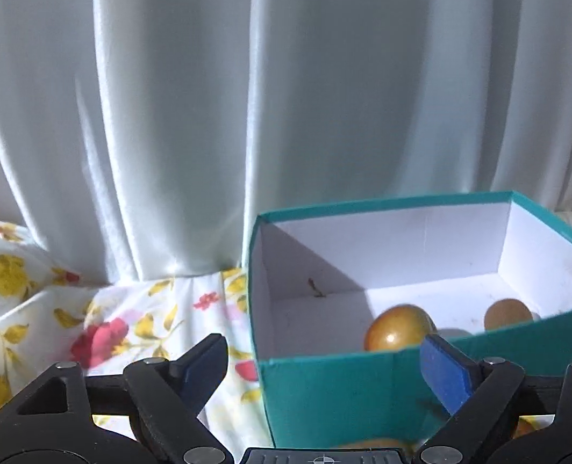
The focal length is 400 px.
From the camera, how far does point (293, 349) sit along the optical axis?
36.8 centimetres

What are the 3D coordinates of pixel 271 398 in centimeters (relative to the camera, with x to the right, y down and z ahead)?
(-1.0, 9.9, 22.5)

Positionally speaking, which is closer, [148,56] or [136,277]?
[148,56]

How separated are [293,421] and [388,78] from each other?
37.5 cm

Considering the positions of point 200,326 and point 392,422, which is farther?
point 200,326

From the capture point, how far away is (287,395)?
8.78 inches

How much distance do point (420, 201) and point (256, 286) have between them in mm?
191

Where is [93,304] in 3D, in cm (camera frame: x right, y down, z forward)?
(-23.7, 8.7, 44.8)

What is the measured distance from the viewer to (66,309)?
1.377 ft

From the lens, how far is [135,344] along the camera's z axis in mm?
392

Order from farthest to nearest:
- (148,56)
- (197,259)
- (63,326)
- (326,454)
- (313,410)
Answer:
(197,259) > (63,326) > (148,56) > (313,410) > (326,454)

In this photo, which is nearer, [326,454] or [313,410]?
[326,454]

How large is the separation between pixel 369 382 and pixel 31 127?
0.44 m

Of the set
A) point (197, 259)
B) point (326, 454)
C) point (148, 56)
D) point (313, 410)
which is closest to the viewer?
point (326, 454)

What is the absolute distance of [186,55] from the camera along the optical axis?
0.38 m

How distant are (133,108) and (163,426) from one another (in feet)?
1.24

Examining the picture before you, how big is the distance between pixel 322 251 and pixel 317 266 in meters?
0.02

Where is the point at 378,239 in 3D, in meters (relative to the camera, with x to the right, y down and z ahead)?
(0.096, 0.008, 0.413)

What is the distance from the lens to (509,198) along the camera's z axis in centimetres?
39.5

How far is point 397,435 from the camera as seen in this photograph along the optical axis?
0.25 meters

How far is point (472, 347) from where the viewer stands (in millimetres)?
213

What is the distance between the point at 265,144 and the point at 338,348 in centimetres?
22.2

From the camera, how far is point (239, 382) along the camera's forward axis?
0.34 m
